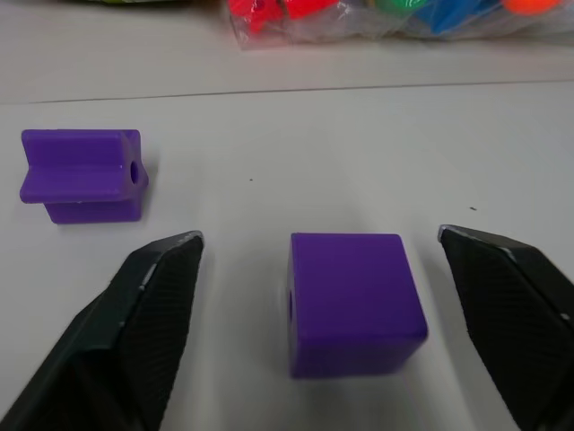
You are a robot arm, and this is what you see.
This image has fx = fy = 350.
Prompt: I want to know how far the spot at pixel (x=248, y=381) is from the camera.
Response: 3.8 inches

Prompt: Compute the norm of the vector from the purple block at (x=354, y=303) to the spot at pixel (x=303, y=38).
Response: 8.0 inches

Prompt: Say how far the spot at pixel (x=480, y=14) is from the spot at pixel (x=271, y=57).
Response: 5.6 inches

Prompt: Which of the purple block at (x=354, y=303) and the spot at pixel (x=480, y=14) is at the greater distance from the camera?
Response: the spot at pixel (x=480, y=14)

Prompt: Could you estimate how far the spot at pixel (x=265, y=329) is from the camera?
Response: 4.1 inches

Prompt: Quick check: how far is the spot at pixel (x=265, y=329) from the spot at pixel (x=424, y=265)?
Response: 2.4 inches

Prompt: Judge whether the spot at pixel (x=303, y=38) lies more than 12 inches away from the camera.
Response: no

